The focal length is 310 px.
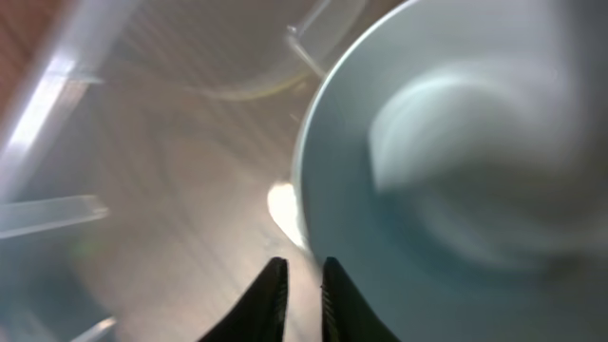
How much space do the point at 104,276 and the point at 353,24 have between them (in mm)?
249

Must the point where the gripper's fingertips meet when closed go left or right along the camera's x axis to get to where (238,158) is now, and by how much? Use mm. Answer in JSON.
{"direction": "left", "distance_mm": 38}

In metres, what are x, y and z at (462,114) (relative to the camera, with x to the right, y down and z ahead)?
(0.074, -0.025, 0.141)

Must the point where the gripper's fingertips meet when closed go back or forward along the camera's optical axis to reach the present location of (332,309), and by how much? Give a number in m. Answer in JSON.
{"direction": "back", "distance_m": 0.029}

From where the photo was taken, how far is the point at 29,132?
0.24 metres

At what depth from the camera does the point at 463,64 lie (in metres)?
0.13

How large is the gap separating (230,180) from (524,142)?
0.15 metres

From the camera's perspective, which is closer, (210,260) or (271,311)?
(271,311)

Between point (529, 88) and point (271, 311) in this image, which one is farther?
point (529, 88)

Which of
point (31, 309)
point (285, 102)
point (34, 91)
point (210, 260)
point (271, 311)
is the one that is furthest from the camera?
point (31, 309)

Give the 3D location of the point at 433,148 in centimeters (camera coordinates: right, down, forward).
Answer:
(6.3, -1.0, 14.7)

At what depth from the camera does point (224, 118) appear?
0.615 feet

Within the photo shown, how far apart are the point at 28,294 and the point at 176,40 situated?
0.25 metres

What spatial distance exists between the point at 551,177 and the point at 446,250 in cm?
5.6

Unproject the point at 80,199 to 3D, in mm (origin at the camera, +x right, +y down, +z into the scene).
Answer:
(-168, 23, 232)

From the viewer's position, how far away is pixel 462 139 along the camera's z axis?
0.472 feet

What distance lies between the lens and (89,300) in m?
0.24

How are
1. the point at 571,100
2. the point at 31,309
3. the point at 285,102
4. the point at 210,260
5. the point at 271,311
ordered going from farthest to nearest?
1. the point at 31,309
2. the point at 210,260
3. the point at 285,102
4. the point at 571,100
5. the point at 271,311

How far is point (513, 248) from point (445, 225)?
0.03 m

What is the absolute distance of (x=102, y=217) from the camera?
0.23 metres

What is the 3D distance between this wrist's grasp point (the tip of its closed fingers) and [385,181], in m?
0.08

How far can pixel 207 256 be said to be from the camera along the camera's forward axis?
0.663 ft

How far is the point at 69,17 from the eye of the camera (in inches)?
8.51

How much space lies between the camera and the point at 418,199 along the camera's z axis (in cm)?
15.2

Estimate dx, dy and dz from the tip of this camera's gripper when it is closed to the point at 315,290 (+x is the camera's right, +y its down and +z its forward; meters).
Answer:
(0.009, 0.036, 0.086)

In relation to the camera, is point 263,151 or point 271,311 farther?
point 263,151

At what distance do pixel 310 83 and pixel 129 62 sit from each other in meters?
0.13
